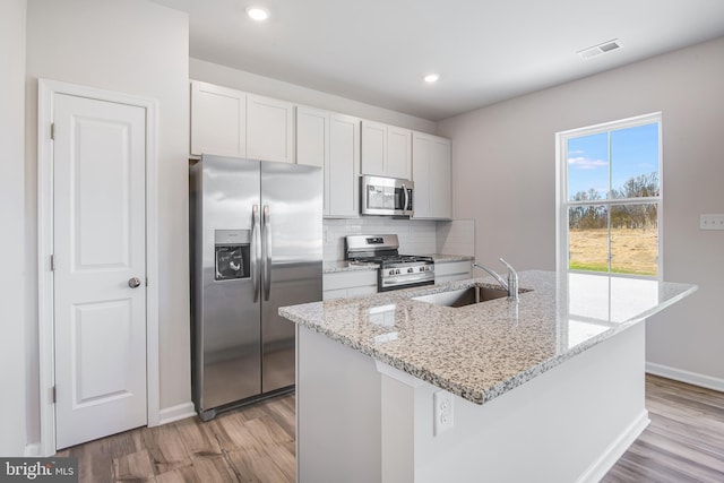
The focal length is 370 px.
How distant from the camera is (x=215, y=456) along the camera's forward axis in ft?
6.73

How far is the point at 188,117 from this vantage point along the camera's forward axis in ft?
8.64

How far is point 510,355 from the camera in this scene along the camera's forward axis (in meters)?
1.01

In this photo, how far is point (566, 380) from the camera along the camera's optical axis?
1602 millimetres

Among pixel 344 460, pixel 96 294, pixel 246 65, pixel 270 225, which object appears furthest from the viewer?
pixel 246 65

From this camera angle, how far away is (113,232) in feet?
7.30

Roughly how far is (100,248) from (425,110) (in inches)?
143

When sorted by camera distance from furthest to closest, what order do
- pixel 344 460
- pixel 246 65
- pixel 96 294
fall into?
pixel 246 65, pixel 96 294, pixel 344 460

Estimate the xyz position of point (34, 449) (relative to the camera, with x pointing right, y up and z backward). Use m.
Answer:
(-1.75, -1.11, -2.00)

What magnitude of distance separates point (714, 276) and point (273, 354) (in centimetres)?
335

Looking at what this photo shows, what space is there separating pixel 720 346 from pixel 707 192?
1163mm

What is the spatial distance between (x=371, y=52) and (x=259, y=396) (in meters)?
2.79

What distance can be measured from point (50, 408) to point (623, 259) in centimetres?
437

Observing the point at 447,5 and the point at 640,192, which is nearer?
the point at 447,5

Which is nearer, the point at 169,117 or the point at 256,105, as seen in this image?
the point at 169,117

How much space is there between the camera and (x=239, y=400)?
259 centimetres

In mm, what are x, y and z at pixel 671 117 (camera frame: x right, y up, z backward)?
(2481, 998, -3002)

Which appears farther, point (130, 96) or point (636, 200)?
point (636, 200)

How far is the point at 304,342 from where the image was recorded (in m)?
1.57

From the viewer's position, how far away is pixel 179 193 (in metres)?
2.44

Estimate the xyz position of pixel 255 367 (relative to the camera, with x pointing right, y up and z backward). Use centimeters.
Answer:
(-75, -89, -264)

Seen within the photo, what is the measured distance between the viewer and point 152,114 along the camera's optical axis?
91.6 inches

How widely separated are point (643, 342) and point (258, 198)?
2.62 m
